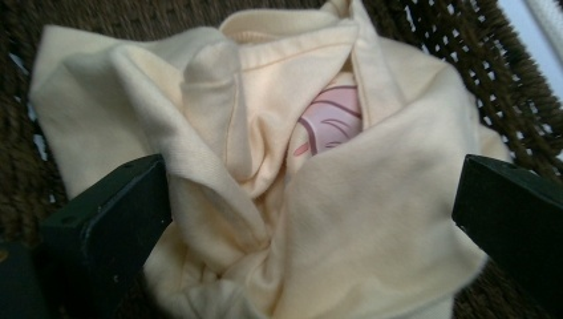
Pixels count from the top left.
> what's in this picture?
A crumpled cream fabric item with a bit of pink print showing lies on a dark brown woven surface, with dark gripper jaws on either side.
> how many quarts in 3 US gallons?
12 quarts
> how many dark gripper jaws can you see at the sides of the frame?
Two jaws
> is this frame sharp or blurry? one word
Blurry
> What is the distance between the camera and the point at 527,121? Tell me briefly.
Somewhere near 16.1 centimetres.
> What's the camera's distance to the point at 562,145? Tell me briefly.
Roughly 15.4 centimetres.
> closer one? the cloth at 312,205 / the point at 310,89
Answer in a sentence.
The cloth at 312,205 is nearer the lens.
